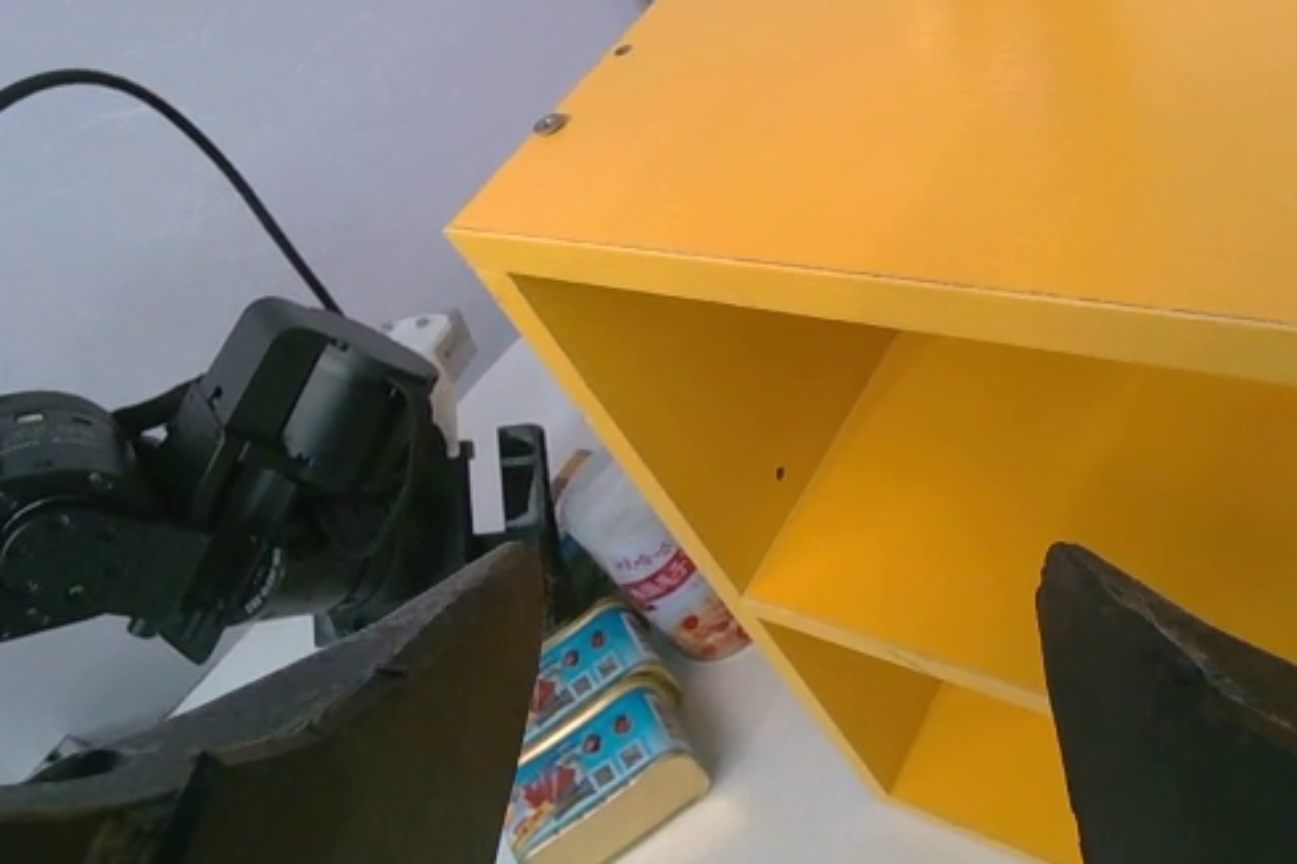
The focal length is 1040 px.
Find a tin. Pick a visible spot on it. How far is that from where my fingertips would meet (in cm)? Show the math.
Where the fingertips would meet: at (787, 563), depth: about 14.9 cm
Tin: at (614, 770), depth: about 48.0 cm
Forward = object depth - fingertip depth = 48.0 - 14.9 = 33.1 cm
Right of the fingertips: about -8.5 cm
Down from the fingertips: about 13.4 cm
Straight-line distance = sqrt(forward^2 + right^2 + down^2) = sqrt(33.1^2 + (-8.5)^2 + 13.4^2) = 36.7 cm
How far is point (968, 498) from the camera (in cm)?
33.6
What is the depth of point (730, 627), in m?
0.543
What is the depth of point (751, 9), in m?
0.253
